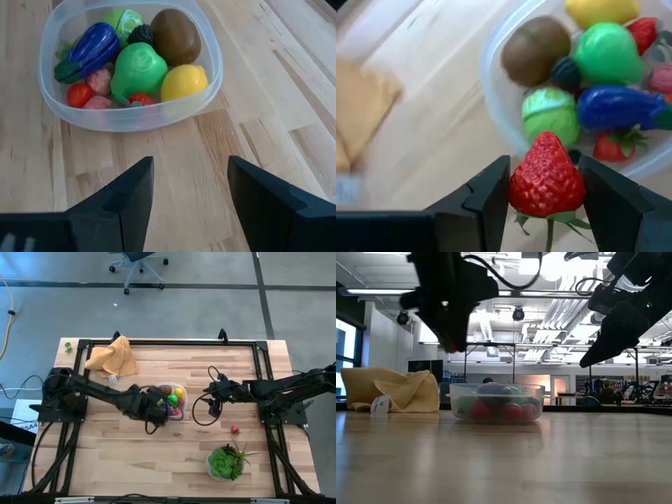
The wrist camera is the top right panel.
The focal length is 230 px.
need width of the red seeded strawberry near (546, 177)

Roughly 30 mm

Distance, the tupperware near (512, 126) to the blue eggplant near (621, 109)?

Roughly 111 mm

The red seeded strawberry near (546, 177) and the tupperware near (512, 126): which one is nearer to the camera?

The red seeded strawberry

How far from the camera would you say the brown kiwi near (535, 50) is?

Roughly 191 mm

